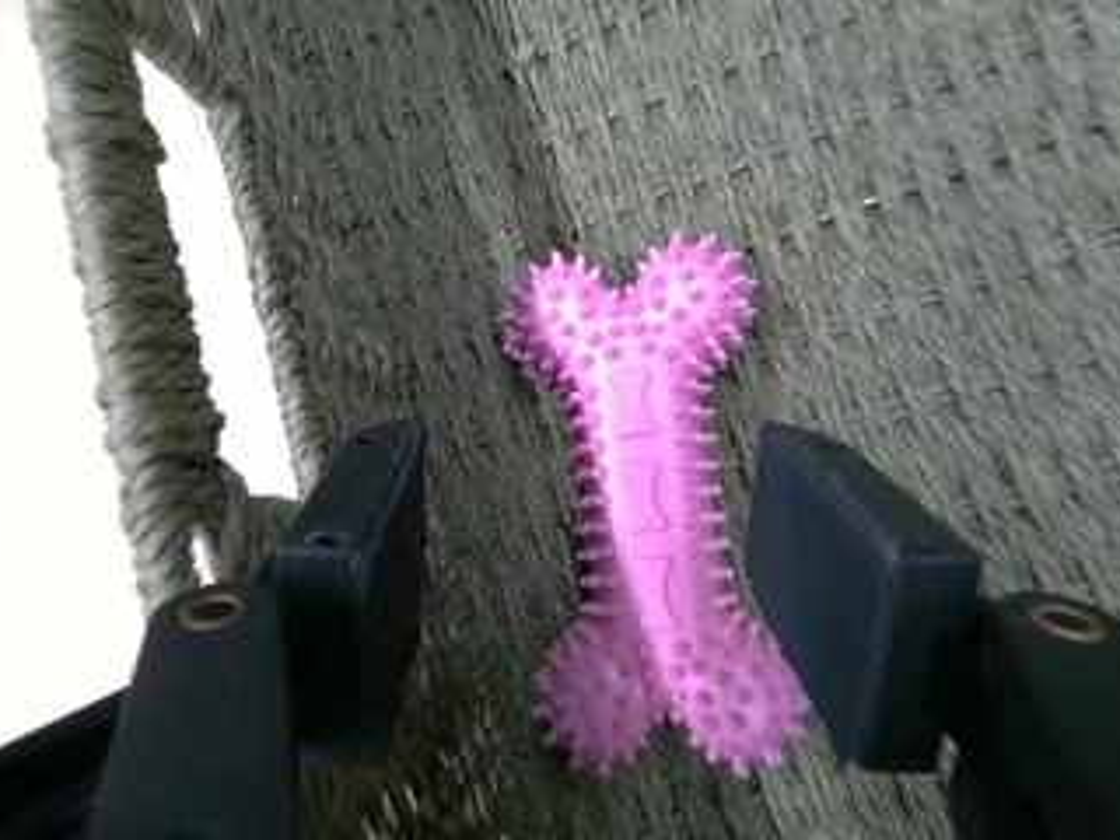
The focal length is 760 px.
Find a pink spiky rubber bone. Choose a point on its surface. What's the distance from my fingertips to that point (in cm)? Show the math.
Where the fingertips would meet: pixel (573, 464), depth ≈ 11.2 cm
Pink spiky rubber bone: pixel (666, 656), depth ≈ 15.7 cm
Ahead = object depth - fingertip depth = 15.7 - 11.2 = 4.5 cm
Right of the fingertips ≈ 2.3 cm
Down from the fingertips ≈ 4.3 cm
Straight-line distance = sqrt(ahead^2 + right^2 + down^2) = sqrt(4.5^2 + 2.3^2 + 4.3^2) = 6.6 cm
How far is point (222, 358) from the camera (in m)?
0.226
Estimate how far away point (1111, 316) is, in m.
0.172
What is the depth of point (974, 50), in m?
0.184
